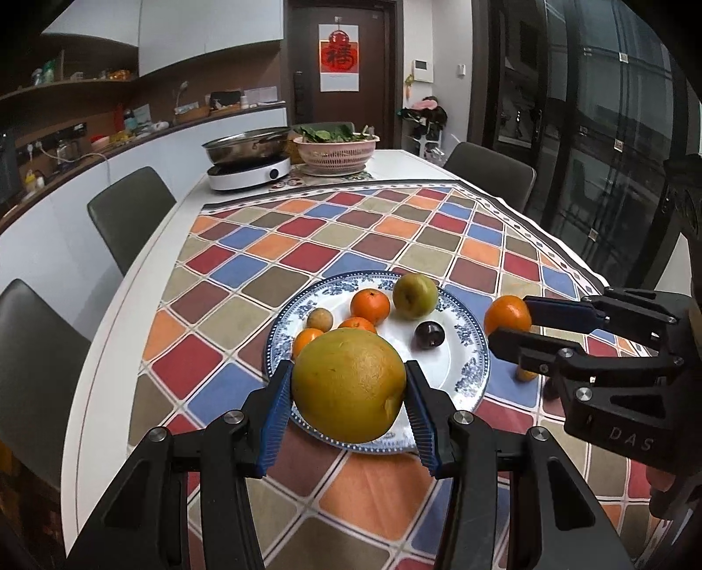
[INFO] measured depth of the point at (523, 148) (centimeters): 160.8
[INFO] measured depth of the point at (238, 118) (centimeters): 137.4
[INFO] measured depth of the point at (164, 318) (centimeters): 29.5
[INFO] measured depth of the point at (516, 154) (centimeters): 163.1
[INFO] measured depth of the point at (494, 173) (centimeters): 67.0
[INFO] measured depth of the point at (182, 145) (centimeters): 134.8
